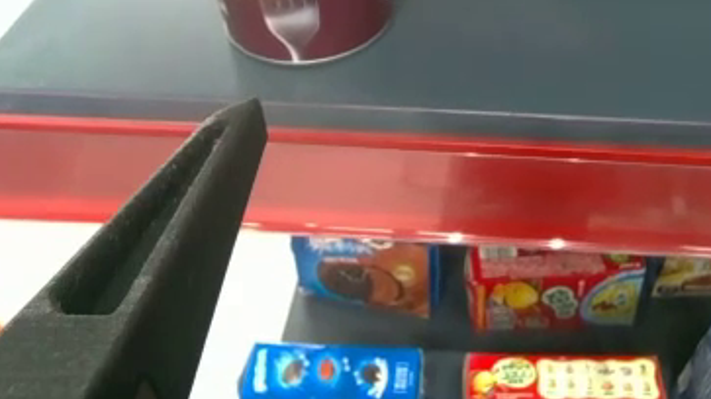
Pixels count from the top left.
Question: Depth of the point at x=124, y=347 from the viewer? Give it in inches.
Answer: 3.2 inches, roughly.

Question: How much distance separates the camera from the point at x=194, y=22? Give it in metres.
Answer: About 0.246 metres.

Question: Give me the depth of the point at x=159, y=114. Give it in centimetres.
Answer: 22.4 centimetres from the camera.

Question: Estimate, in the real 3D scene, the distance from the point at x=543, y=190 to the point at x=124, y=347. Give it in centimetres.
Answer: About 15.0 centimetres, straight-line.

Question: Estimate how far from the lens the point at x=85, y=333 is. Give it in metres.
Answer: Looks like 0.082 metres.

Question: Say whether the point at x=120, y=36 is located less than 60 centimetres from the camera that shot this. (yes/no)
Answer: Yes

